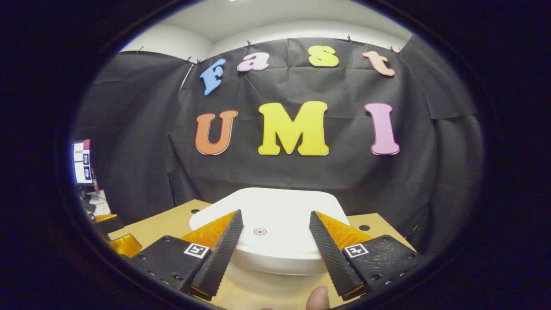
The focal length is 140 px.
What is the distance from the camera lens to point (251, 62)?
2.369ft

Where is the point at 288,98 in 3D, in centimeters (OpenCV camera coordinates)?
(5.9, -36.7, 66.0)

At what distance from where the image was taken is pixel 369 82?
523mm

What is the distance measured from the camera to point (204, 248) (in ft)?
0.21

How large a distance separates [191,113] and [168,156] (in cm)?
42.0

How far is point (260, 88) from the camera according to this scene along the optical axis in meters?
0.70

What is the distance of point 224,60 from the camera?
0.76 m

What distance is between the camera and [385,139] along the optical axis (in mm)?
500

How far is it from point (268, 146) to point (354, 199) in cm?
53.9

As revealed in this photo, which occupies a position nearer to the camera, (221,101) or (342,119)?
(342,119)

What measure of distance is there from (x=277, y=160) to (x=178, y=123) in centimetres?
80.6

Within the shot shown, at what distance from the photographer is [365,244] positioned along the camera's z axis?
0.209ft

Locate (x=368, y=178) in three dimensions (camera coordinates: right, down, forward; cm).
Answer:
(44.2, 10.4, 55.2)

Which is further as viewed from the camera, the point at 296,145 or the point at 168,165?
the point at 168,165

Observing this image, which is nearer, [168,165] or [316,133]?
[316,133]

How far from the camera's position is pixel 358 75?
1.782 feet

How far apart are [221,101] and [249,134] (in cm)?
34.3

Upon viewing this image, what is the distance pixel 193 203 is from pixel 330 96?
1.08 metres

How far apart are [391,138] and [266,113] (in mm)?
667

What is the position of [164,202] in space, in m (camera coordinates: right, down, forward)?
(-0.883, 0.381, 0.743)

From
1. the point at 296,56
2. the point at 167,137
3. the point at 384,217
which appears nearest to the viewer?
the point at 384,217

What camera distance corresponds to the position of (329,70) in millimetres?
598

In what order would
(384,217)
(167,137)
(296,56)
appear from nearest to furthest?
(384,217) < (296,56) < (167,137)
